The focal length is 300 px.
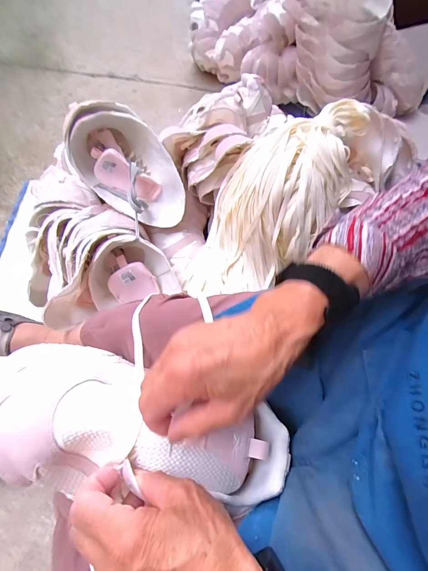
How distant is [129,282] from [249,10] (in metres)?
1.181

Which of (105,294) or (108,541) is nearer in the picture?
(108,541)

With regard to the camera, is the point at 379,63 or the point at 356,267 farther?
the point at 379,63

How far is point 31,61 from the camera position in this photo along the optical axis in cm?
130.8

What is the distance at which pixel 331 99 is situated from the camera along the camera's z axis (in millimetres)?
884

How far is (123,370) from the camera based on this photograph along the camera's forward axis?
0.321 m

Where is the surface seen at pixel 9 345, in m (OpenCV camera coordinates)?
(-0.377, 0.110, 0.557)

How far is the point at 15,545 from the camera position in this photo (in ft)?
1.789

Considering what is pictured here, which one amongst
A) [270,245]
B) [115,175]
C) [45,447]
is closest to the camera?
[45,447]

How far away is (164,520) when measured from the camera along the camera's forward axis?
0.184 metres

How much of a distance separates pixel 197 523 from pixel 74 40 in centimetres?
174.3

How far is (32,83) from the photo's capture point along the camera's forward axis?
1088 mm

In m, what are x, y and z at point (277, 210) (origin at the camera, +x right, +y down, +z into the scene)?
(0.104, -0.122, 0.492)

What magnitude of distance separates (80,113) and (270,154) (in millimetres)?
355

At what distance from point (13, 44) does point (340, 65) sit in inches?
52.96

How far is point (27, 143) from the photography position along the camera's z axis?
3.198 feet

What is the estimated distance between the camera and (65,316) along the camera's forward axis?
0.541 metres

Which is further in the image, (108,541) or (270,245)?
(270,245)

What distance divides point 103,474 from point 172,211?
488mm

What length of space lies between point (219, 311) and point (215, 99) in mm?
628

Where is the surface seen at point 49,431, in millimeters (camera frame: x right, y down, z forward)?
(-121, 108, 223)

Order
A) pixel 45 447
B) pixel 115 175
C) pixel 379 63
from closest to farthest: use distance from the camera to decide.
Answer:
pixel 45 447
pixel 115 175
pixel 379 63

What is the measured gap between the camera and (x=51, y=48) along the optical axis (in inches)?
48.08
